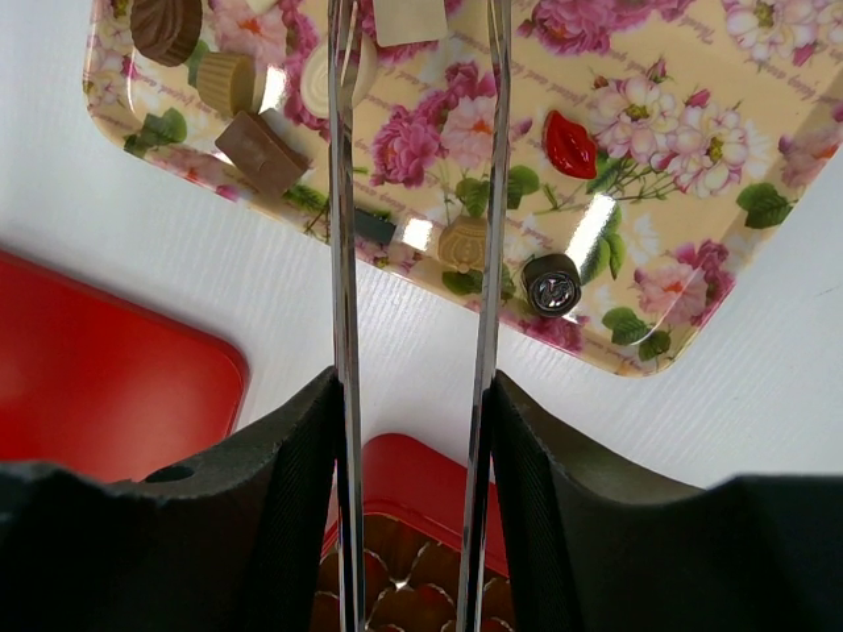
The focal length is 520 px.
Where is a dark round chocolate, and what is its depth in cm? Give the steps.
Pixel: (551, 277)
Endpoints: (545, 256), (560, 316)
Span in the image = √((560 - 545)² + (316 - 256)²) = 62 px
True span ≈ 2.9 cm
Distance from the camera = focal length × true span / span in the image = 520 × 2.9 / 62 = 24.3 cm
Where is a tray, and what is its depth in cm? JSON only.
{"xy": [706, 99], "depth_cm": 21.1}
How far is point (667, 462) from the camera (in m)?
0.28
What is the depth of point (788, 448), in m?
0.28
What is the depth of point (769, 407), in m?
0.27
